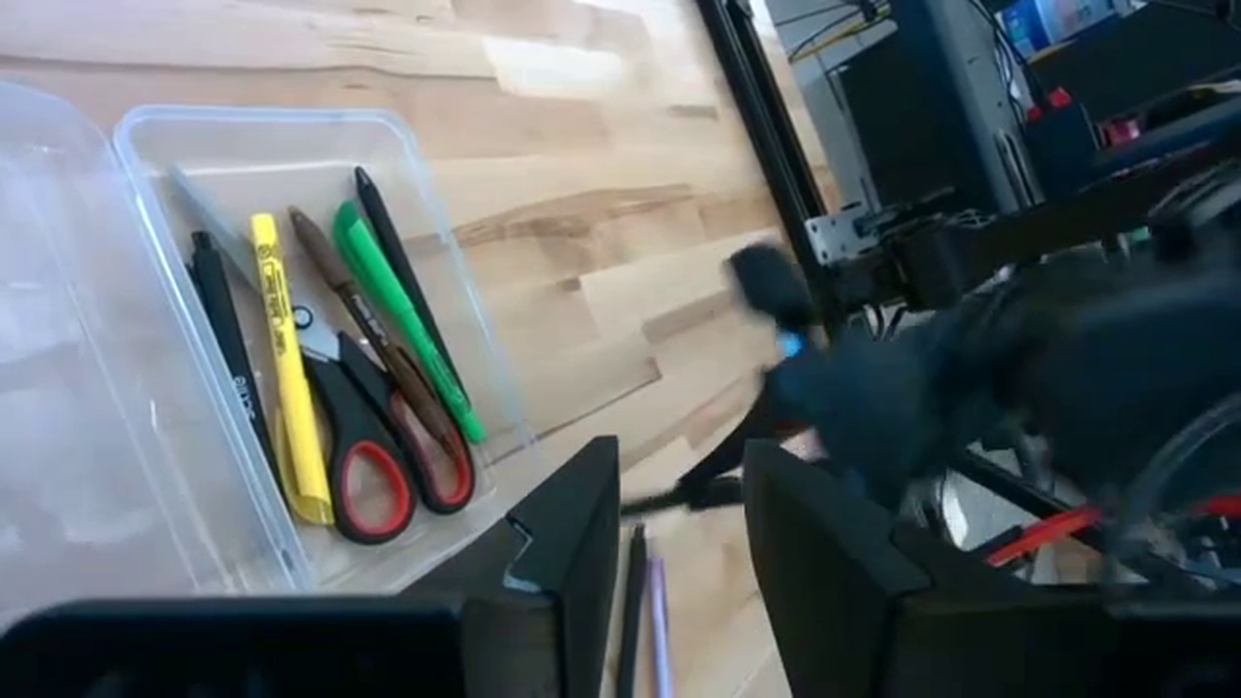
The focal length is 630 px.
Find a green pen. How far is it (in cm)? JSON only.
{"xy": [355, 239], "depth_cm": 31.0}
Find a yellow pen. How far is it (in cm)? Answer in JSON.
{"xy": [291, 377], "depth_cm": 27.1}
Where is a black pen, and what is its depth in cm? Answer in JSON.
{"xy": [369, 192], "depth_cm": 33.0}
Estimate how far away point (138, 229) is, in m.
0.257
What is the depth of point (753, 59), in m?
0.707
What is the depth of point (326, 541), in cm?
27.7
